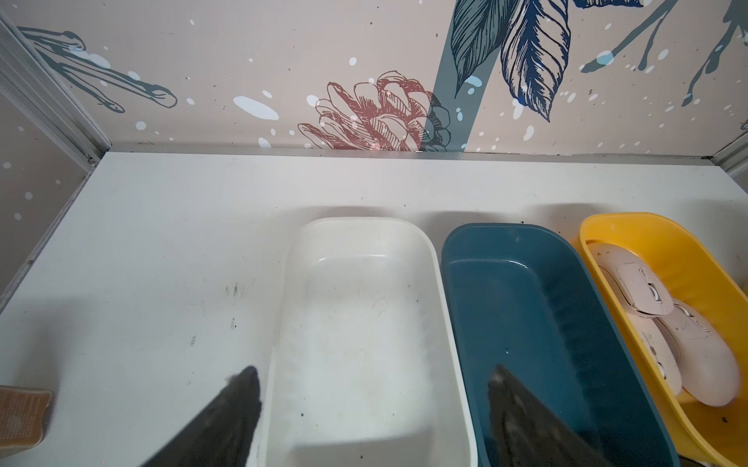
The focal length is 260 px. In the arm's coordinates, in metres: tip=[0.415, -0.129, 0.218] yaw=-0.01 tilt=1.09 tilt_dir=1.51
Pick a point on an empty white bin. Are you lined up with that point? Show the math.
Empty white bin: pixel (364, 235)
Going straight down, the gripper lands at: (350, 409)
Offset right in the picture ≈ 0.008 m
Offset up in the picture ≈ 0.164 m
Picture right, in the arm's axes = (cos(yaw), sin(yaw)) = (cos(-0.01), sin(-0.01)) = (1.000, -0.010)
Picture up, in the arm's axes = (-sin(yaw), cos(yaw)) = (0.010, 1.000)
Move = offset right · picture right + offset up · picture up = 0.008 · (1.000, -0.010) + 0.164 · (0.010, 1.000) = (0.010, 0.164) m
Goal = tip + move = (0.415, -0.129) + (0.010, 0.164) = (0.425, 0.035) m
Distance to move = √(0.010² + 0.164²) = 0.164 m
Lined up (within 0.02 m)? 0.164 ≥ 0.02, so no
